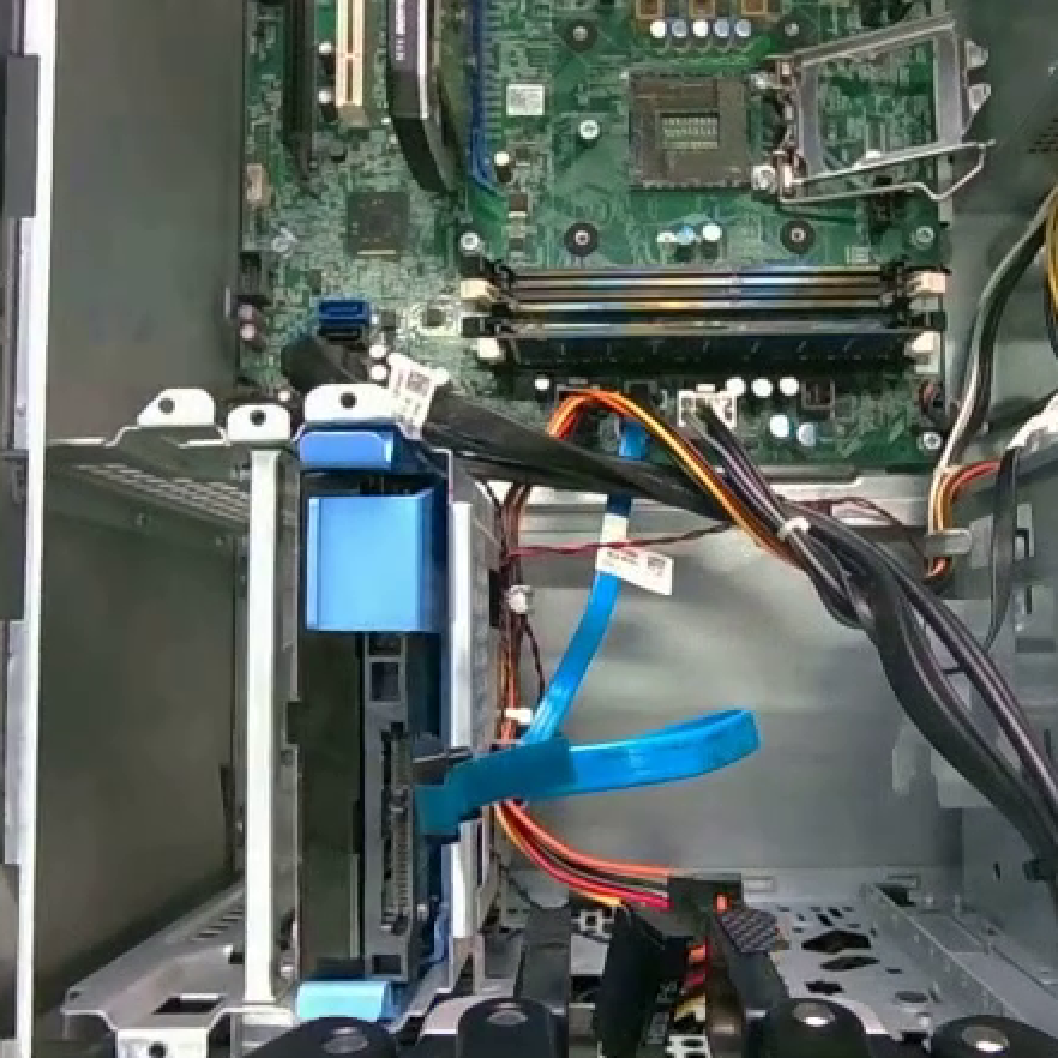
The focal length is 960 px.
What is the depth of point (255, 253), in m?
0.324
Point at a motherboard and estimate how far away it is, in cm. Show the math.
Location: (536, 197)
Edges: (245, 233), (944, 233)
Span in the image = 944 - 245 = 699 px
True span: about 24.3 cm
Distance from the camera = focal length * true span / span in the image = 960 * 24.3 / 699 = 33.4 cm
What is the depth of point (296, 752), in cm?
18.7
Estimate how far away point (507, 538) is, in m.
0.271
